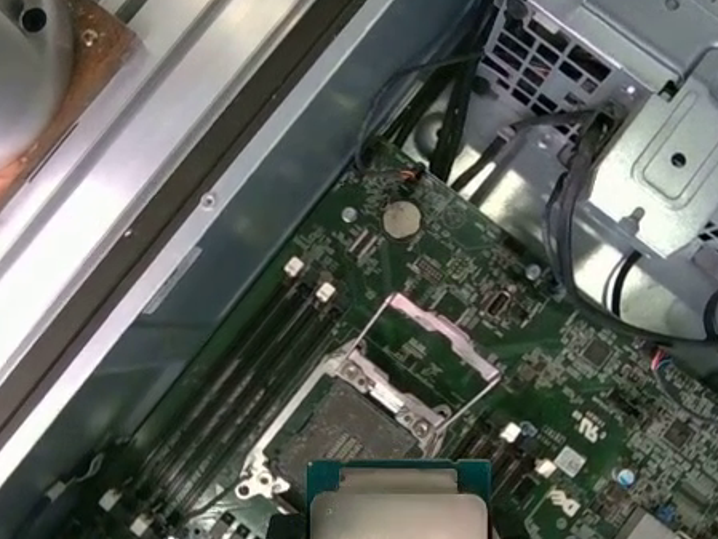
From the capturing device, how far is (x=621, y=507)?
319mm

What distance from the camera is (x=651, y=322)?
1.123 ft

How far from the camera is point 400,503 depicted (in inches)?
5.87

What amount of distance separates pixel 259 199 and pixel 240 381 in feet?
0.39

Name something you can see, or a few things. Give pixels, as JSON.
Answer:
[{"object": "cpu cover", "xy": [445, 339]}]

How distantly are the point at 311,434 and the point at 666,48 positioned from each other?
239 mm

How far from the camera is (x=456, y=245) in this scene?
0.34 meters

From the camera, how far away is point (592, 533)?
31.8 centimetres

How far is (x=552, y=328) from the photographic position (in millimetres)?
329

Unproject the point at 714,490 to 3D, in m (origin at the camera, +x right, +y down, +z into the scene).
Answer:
(0.182, 0.113, 0.319)

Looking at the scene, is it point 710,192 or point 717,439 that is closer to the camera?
point 710,192

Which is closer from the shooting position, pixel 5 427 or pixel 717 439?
pixel 5 427

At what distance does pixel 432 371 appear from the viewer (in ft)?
1.07

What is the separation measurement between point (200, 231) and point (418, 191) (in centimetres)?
17.3

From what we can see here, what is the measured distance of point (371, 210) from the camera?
0.34 m

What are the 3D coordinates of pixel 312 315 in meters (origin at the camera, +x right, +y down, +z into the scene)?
(-0.024, 0.024, 0.329)

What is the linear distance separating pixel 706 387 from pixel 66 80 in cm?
38.2

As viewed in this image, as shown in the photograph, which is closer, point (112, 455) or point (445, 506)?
point (445, 506)
